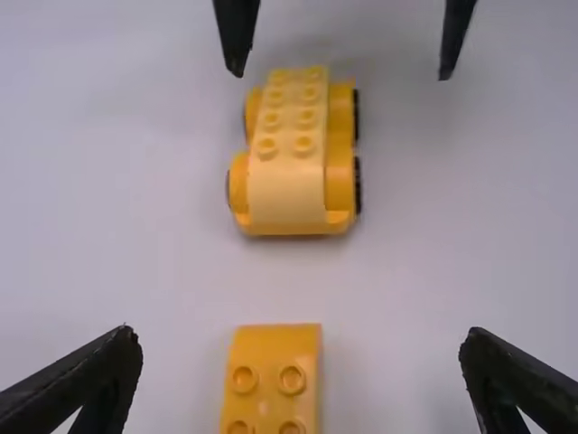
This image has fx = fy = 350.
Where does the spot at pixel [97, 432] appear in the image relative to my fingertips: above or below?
below
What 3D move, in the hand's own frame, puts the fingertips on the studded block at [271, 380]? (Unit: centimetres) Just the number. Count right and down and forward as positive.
[-0.9, 2.6, 1.1]
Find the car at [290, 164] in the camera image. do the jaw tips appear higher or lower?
lower
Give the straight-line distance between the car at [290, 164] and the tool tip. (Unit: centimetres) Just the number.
7.5
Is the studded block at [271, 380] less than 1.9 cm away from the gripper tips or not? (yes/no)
no
